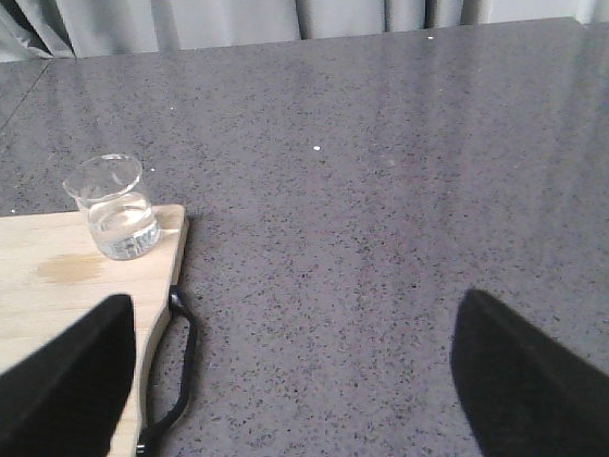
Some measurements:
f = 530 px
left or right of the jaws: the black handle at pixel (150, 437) left
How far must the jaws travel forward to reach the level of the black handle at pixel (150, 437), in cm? 12.0
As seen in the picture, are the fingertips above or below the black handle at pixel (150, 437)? above
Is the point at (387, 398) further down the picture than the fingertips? yes
